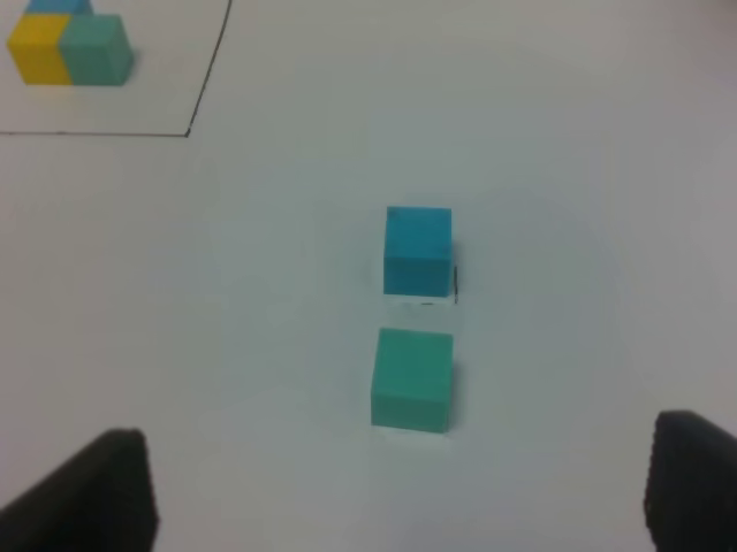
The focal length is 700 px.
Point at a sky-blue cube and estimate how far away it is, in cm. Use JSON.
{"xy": [418, 246], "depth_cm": 41.7}
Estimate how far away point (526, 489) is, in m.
0.364
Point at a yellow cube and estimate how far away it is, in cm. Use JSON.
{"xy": [35, 39], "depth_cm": 54.0}
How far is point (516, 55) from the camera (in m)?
0.595
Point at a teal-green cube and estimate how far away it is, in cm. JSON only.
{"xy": [412, 370], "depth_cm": 37.0}
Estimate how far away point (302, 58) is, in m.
0.594
